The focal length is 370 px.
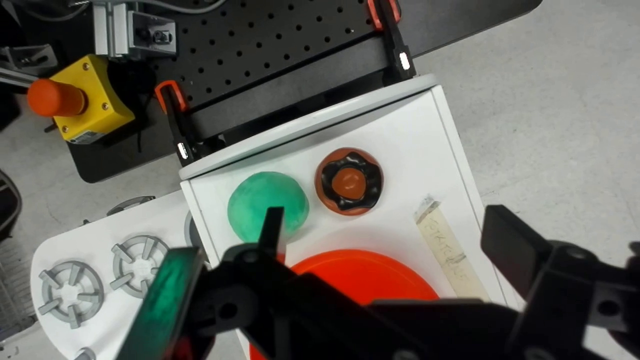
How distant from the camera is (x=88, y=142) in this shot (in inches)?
17.35

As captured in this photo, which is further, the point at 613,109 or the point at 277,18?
the point at 613,109

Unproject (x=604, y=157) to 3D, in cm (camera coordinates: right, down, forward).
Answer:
(86.0, -6.6, 110.5)

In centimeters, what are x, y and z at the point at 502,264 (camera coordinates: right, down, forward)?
(7.3, 3.4, 14.7)

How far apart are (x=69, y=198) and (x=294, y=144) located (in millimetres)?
1246

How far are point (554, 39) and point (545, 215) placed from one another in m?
0.531

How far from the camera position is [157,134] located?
464mm

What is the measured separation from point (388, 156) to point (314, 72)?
0.541ft

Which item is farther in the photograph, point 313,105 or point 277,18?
point 313,105

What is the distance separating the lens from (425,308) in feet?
0.315

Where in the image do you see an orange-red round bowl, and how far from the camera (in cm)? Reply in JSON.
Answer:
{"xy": [359, 275], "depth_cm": 32.9}

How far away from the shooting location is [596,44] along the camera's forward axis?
108.3 centimetres

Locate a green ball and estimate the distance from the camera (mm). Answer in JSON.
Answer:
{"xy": [259, 195], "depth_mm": 289}

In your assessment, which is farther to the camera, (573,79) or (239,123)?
(573,79)

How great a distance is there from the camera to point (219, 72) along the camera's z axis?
438mm

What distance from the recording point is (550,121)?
1.112m

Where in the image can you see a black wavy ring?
[349,183]

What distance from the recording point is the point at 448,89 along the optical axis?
1133mm

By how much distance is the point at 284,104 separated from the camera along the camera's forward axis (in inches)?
17.55

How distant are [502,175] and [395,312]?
46.58 inches
